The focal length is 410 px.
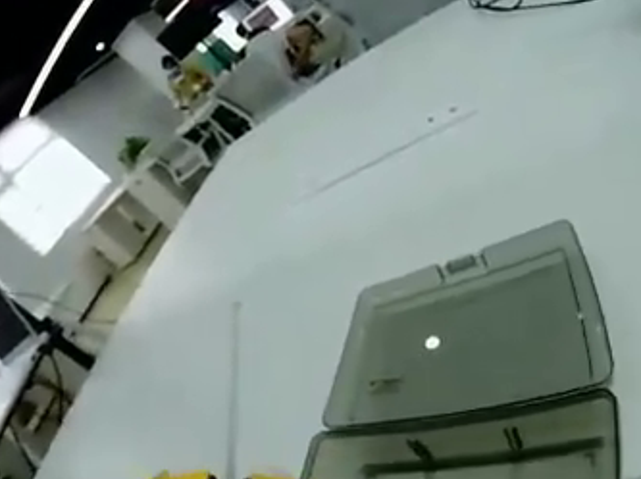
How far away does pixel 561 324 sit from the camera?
0.19 m

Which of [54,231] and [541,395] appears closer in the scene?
[541,395]

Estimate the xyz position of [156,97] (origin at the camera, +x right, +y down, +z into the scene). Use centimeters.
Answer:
(-242.4, -230.3, 573.0)

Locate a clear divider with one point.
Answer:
(233, 389)

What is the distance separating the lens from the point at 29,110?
4.38 metres

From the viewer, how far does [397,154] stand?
0.49 m

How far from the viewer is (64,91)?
4772 millimetres

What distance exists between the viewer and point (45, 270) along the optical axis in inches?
156.60

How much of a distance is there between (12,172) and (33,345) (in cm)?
479.5

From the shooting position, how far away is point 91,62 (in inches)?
194.64

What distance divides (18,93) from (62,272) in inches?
99.62

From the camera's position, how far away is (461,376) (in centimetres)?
20.4

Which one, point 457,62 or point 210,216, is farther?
point 210,216

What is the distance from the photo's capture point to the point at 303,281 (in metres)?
0.43

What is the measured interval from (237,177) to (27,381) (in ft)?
2.08

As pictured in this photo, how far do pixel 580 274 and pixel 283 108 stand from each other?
103.3 cm

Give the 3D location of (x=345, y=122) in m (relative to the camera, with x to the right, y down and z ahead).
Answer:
(0.050, -0.207, 0.701)

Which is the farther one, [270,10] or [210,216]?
[270,10]
